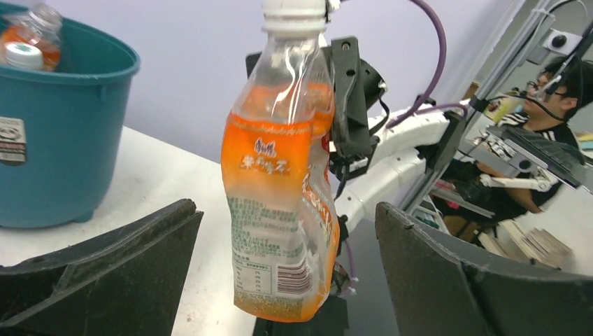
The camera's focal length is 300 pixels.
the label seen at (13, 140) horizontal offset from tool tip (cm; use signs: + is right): -32.5
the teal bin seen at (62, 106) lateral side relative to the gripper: left
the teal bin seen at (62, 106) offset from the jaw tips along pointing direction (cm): 19.7
